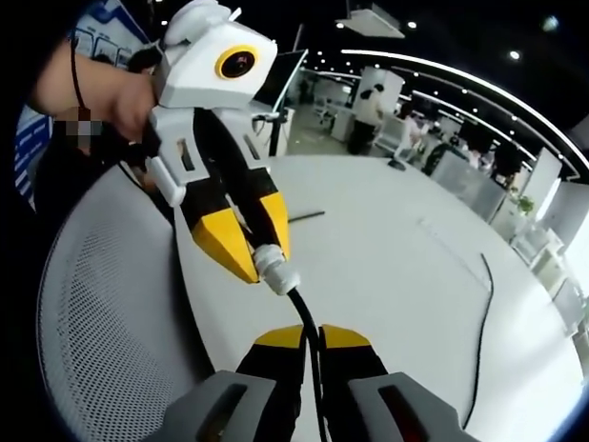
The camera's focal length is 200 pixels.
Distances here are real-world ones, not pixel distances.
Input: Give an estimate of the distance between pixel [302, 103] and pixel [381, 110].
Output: about 2.68 meters
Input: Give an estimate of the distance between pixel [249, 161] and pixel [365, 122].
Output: about 3.59 meters
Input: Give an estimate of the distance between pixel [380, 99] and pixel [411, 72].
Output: about 2.96 meters
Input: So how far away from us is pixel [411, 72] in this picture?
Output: about 3.81 meters
